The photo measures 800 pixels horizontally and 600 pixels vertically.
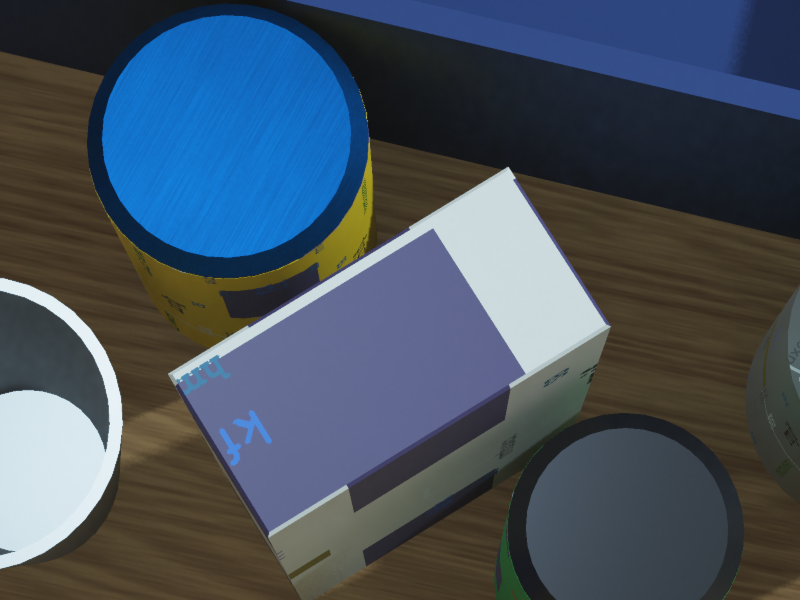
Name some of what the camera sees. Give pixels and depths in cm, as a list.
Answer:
- box (399,384): 60.2 cm

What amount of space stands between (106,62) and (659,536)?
23.0 centimetres

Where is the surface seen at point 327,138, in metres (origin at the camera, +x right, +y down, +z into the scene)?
(-0.017, -0.038, 0.670)

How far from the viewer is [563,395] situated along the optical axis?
2.202 ft

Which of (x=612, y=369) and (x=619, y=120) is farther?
(x=612, y=369)

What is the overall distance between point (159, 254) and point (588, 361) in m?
0.105

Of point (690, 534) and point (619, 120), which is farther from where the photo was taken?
point (619, 120)

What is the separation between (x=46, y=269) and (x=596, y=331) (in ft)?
0.762

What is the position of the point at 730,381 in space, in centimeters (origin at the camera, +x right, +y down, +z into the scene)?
(9.0, 2.2, 78.2)

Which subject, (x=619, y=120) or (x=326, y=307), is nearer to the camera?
(x=326, y=307)

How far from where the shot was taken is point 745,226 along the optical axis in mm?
790

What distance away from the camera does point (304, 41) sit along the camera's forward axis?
67.4 cm

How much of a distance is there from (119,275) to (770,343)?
0.182 meters

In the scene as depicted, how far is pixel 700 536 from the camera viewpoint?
64.0 cm

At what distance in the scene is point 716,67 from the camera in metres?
0.795

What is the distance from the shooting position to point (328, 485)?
1.962ft

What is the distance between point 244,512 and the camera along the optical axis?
30.59 inches

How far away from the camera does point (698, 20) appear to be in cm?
79.8
